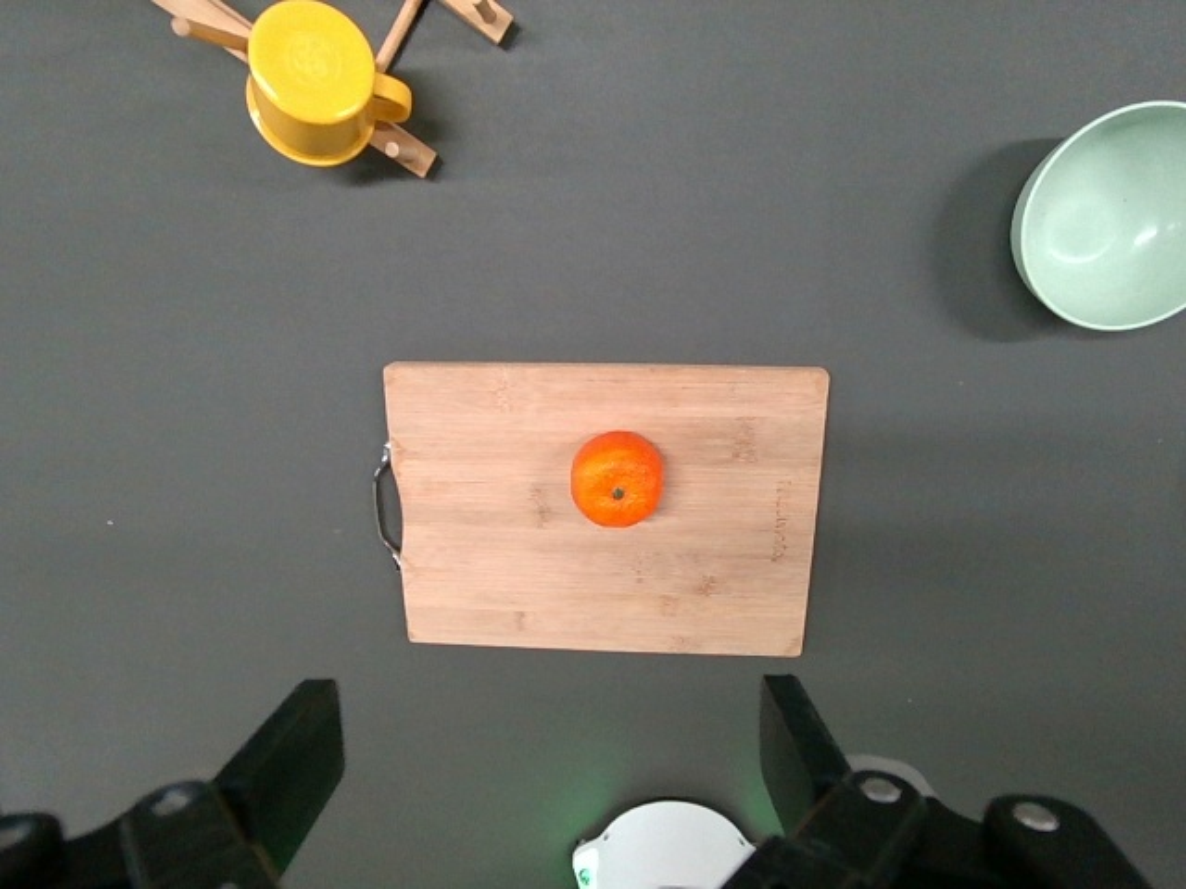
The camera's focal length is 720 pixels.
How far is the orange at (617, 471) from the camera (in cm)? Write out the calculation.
Actual span ≈ 6.7 cm
Endpoints: (617, 432), (617, 526)
Span in the image = 526 − 432 = 94 px
Depth = focal length × actual span / span in the image = 720 × 6.7 / 94 = 51.3 cm
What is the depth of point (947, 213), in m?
0.49
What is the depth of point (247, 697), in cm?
64.4
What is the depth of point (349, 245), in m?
0.52
